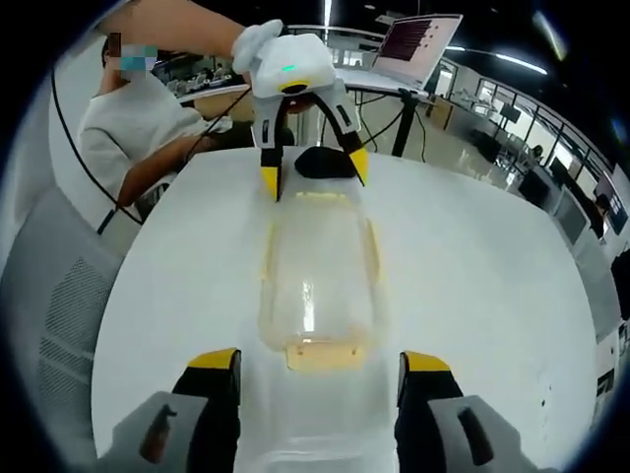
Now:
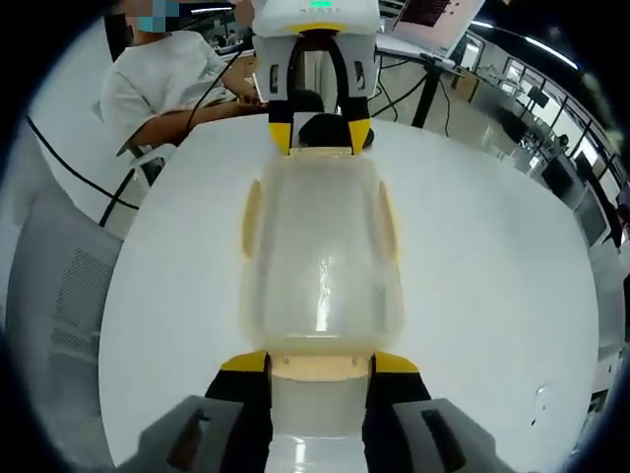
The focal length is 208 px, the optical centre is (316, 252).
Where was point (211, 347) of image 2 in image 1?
hidden
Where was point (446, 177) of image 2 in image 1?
[425, 199]
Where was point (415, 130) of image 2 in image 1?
[395, 159]
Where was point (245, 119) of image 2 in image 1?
[240, 151]
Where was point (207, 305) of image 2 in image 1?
[213, 319]
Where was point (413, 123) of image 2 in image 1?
[393, 153]
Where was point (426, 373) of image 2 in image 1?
hidden
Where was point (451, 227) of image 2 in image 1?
[433, 240]
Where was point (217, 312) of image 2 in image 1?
[223, 325]
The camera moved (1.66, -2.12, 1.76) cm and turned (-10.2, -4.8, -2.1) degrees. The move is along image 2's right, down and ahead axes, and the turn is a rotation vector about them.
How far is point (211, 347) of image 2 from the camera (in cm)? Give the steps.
Same point in image 1: hidden, so can't triangulate
Estimated depth ~ 14.7 cm
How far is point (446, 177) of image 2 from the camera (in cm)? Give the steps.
Same point in image 1: (425, 199)
Lens distortion: too large to triangulate
Estimated depth ~ 24.0 cm
